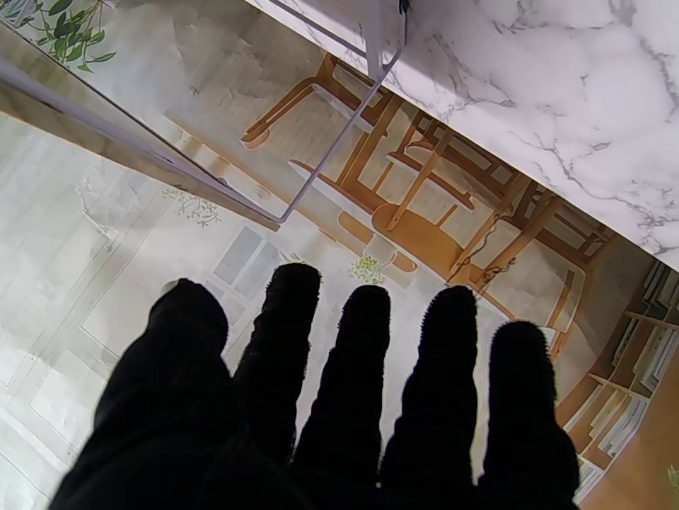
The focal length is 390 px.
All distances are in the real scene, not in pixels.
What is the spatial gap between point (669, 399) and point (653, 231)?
427mm

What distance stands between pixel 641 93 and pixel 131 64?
2.394 feet

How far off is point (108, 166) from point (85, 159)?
47mm

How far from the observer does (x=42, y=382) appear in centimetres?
60.3

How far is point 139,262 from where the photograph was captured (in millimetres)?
616

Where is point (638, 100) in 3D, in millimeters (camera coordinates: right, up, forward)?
(163, 84, 222)

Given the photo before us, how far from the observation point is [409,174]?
0.617 metres

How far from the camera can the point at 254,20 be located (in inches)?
25.86

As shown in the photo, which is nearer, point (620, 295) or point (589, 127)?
point (589, 127)

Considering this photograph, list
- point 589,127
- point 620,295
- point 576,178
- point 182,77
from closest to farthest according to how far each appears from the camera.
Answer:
point 589,127
point 576,178
point 620,295
point 182,77

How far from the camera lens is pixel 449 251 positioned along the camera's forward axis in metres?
0.607

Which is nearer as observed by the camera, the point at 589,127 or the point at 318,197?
the point at 589,127

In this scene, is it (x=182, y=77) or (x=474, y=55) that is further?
(x=182, y=77)

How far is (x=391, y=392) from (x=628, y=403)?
1.134ft

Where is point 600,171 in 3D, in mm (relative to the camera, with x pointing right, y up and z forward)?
(195, 62, 302)

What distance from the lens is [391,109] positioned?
2.033 feet

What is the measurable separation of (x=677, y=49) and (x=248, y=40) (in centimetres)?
62.0

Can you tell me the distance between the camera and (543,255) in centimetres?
60.1

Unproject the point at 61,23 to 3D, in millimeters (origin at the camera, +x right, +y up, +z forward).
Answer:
(-509, 423, 693)

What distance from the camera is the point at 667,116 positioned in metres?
0.219

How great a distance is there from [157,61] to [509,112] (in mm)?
609

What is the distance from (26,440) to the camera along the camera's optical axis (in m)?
0.603

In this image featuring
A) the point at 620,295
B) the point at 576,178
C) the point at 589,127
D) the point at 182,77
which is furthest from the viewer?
the point at 182,77
